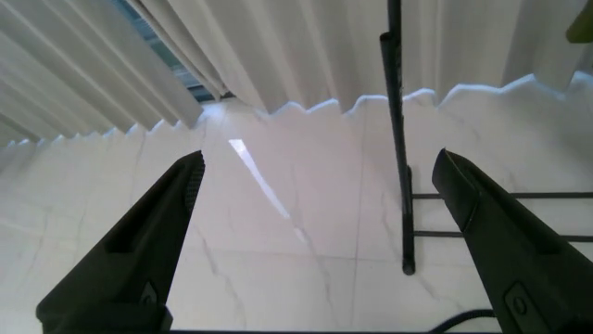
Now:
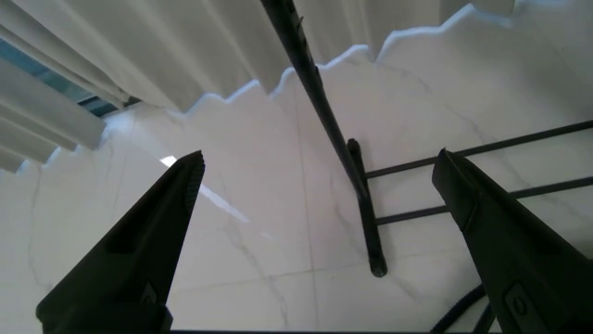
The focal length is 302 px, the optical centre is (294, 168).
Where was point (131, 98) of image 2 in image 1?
[227, 93]
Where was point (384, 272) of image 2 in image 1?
[413, 272]
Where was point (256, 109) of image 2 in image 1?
[330, 123]
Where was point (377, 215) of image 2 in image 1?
[415, 228]
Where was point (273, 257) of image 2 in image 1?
[326, 242]
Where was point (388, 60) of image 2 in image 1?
[450, 107]
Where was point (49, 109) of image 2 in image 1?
[168, 90]
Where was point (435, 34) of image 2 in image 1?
[494, 94]
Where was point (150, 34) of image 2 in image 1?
[264, 51]
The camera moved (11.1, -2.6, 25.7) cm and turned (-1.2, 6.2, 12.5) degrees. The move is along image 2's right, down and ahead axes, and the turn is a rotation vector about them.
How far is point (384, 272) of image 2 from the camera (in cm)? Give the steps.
Same point in image 1: (413, 272)
Lens distortion: small
Corrected for the turn = (413, 272) rotated by (1.2, -6.2, -12.5) degrees = (394, 238)
Disparity in y = 238 - 272 = -34 px
Pixels from centre = 238 - 168 = 70 px
Depth = (focal length * move down - pixels from centre * move ahead) / disparity = (302 * (-2.6) - 70 * 25.7) / (-34) = (-785.2 - 1799) / (-34) = -2584.2 / (-34) = 76.0 cm
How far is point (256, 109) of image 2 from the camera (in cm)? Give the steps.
Same point in image 1: (330, 123)
Lens distortion: small
Corrected for the turn = (330, 123) rotated by (1.2, -6.2, -12.5) degrees = (286, 114)
Disparity in x = 286 - 256 = 30 px
Pixels from centre = 286 - 294 = -8 px
Depth = (focal length * move right - pixels from centre * move ahead) / disparity = (302 * 11.1 - (-8) * 25.7) / 30 = (3352.2 - (-205.6)) / 30 = 3557.8 / 30 = 118.6 cm
